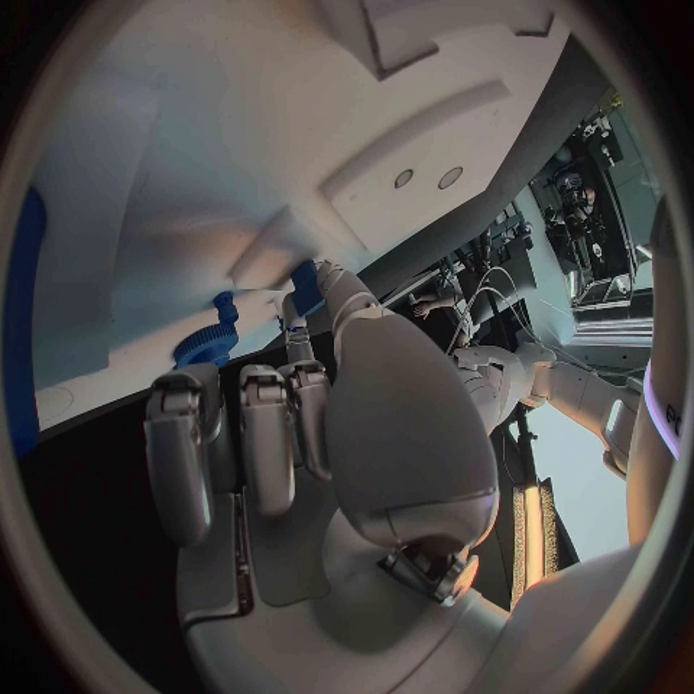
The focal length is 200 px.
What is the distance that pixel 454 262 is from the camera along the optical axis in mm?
1149

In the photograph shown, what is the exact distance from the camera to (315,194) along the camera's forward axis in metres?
0.08

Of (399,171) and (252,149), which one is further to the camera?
(399,171)

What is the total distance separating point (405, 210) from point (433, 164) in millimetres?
45

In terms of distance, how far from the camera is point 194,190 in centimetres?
4.6

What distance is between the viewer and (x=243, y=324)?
18.1 centimetres

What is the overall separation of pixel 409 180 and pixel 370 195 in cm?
2.7

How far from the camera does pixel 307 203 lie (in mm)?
87

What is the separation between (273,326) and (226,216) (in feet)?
0.61

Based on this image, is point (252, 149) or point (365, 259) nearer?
point (252, 149)

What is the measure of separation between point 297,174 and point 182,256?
0.189 ft

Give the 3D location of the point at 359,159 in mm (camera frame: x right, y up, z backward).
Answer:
(8, 70, -75)

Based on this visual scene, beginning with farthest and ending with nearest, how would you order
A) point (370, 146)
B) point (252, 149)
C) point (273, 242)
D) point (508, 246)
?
point (508, 246) → point (273, 242) → point (370, 146) → point (252, 149)

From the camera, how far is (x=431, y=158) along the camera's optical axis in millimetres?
82

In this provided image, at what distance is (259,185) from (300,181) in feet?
0.06

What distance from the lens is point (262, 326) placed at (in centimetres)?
21.9

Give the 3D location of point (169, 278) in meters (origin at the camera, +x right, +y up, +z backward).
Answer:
(-0.082, 0.026, -0.070)

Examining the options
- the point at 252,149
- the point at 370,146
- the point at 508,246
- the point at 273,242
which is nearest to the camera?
the point at 252,149

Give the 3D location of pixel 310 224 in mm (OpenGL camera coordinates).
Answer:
(-17, 53, -98)

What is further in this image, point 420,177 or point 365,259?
point 365,259

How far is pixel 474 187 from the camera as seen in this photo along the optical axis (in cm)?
14.4

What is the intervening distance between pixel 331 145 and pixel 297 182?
20 millimetres

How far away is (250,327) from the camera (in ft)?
0.66
